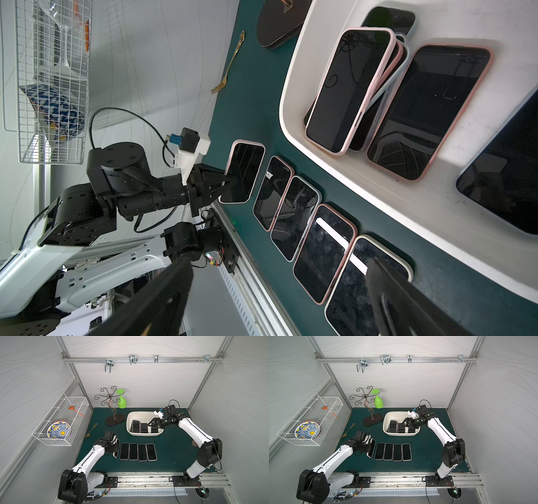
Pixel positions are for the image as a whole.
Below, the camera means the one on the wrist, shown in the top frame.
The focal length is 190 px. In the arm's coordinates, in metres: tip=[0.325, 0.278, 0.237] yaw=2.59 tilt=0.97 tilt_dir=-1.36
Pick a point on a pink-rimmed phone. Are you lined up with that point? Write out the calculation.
Pink-rimmed phone: pixel (428, 110)
Going straight down, the gripper lands at: (395, 228)
Gap right in the picture ≈ 0.051 m
Gap up in the picture ≈ 0.135 m
Picture right, in the arm's axes = (cos(yaw), sin(yaw)) = (cos(2.59), sin(2.59)) = (-0.852, 0.524)
Picture up, in the arm's axes = (-sin(yaw), cos(yaw)) = (-0.524, -0.852)
Move = gap right · picture right + gap up · picture up = 0.051 · (-0.852, 0.524) + 0.135 · (-0.524, -0.852) = (-0.114, -0.088) m
Target = tip + move = (0.325, 0.278) + (-0.114, -0.088) = (0.211, 0.190) m
Length of the move = √((-0.114)² + (-0.088)²) = 0.144 m
Lined up (within 0.02 m)? 0.144 ≥ 0.02, so no
